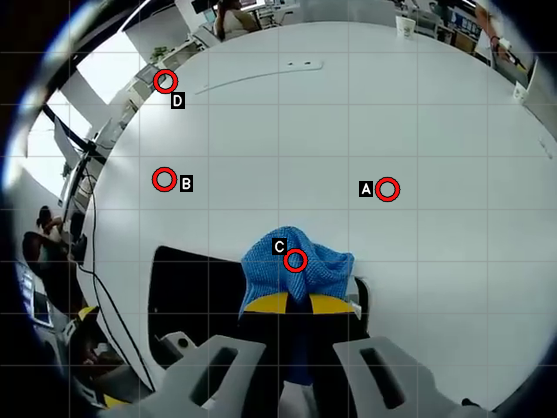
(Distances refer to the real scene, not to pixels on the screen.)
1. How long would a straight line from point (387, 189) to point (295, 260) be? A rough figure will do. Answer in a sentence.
The vector from point (387, 189) to point (295, 260) has a length of 11 centimeters.
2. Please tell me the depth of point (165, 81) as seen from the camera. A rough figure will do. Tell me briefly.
The camera depth at point (165, 81) is 48 centimeters.
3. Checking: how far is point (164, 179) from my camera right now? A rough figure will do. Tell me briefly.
The range from the camera to point (164, 179) is 22 centimeters.
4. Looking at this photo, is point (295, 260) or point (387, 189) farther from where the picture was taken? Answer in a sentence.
Of point (295, 260) and point (387, 189), the one farther from the camera is point (387, 189).
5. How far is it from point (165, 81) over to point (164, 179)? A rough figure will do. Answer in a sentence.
The actual distance between point (165, 81) and point (164, 179) is close to 65 centimeters.
